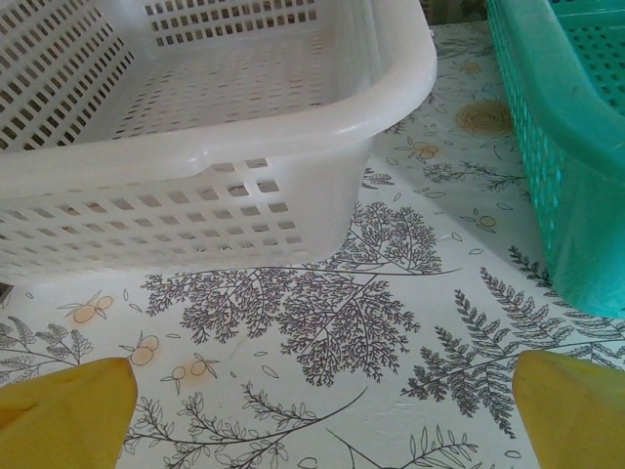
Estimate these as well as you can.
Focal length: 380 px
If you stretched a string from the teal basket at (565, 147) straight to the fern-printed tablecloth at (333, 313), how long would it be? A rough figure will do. 12cm
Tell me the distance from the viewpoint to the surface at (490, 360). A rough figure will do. 15cm
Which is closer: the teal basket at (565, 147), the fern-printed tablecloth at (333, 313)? the teal basket
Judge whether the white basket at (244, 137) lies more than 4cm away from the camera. yes
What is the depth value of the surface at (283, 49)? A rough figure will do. 35cm
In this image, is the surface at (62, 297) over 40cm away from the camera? no
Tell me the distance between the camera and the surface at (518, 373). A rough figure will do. 9cm
